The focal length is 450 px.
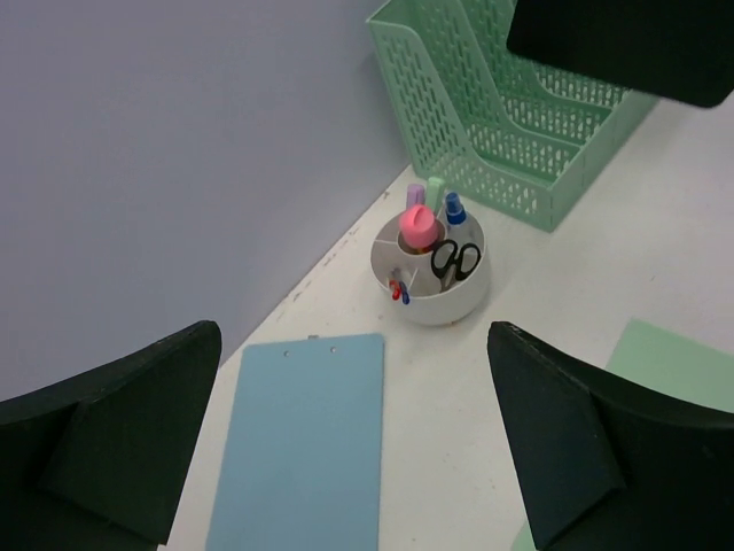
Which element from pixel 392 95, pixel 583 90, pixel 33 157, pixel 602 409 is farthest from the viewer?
pixel 583 90

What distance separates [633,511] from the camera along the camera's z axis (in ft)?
0.228

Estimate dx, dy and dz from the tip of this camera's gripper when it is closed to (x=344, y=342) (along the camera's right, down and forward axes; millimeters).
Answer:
(-30, 69, 478)

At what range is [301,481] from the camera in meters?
0.543

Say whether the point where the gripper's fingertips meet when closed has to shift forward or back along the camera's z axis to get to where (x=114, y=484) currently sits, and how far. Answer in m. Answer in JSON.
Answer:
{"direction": "back", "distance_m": 0.060}

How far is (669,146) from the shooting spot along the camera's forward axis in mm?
641

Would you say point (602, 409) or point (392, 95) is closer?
point (602, 409)

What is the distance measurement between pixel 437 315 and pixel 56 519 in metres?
0.499

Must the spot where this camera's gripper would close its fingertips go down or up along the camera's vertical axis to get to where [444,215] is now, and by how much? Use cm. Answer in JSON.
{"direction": "up", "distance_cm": 9.7}

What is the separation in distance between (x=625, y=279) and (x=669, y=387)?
141 mm

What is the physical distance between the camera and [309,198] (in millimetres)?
663

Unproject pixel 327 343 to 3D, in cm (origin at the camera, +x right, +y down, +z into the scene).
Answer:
(-6.1, 8.8, 63.6)

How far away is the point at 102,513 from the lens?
0.282ft

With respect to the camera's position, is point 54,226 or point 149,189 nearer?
point 54,226

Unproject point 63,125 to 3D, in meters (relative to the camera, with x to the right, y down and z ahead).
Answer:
(-0.288, -0.146, 0.415)

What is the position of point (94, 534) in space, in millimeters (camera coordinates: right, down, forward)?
(-53, 48, 85)

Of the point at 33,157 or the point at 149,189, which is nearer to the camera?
the point at 33,157

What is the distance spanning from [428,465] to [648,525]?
1.557ft

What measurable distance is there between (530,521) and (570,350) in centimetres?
46.1

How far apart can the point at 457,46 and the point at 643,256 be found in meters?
0.367

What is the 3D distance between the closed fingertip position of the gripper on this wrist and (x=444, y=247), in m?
0.387

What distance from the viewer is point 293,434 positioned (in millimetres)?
579

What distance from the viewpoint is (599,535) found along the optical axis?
0.266ft

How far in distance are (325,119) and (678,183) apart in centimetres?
49.2

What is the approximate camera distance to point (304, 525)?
0.515 m

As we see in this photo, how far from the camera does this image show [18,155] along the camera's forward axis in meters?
0.401

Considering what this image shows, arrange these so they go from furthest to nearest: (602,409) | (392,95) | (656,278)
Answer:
(392,95)
(656,278)
(602,409)
